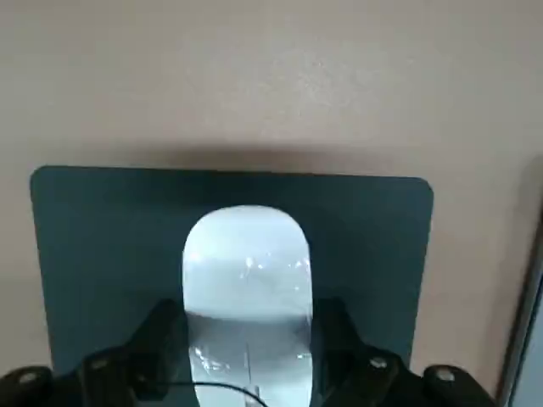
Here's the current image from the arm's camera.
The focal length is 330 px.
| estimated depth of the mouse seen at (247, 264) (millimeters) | 134 |
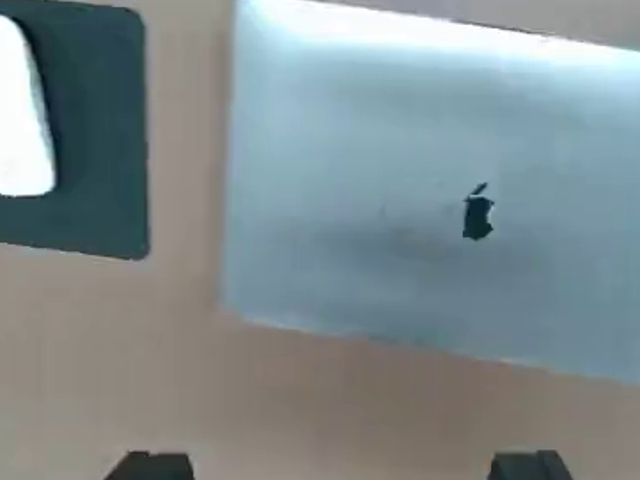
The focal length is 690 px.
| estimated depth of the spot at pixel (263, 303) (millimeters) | 475 |
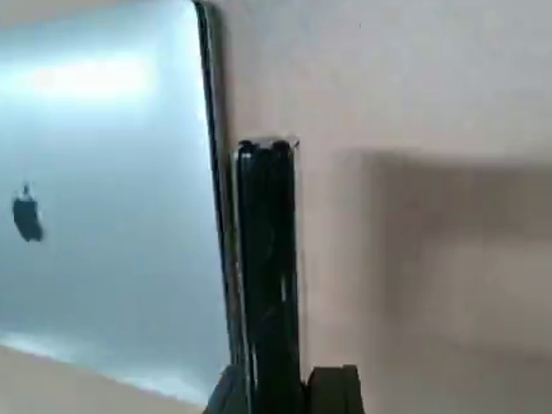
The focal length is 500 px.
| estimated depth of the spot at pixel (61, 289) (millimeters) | 320 |
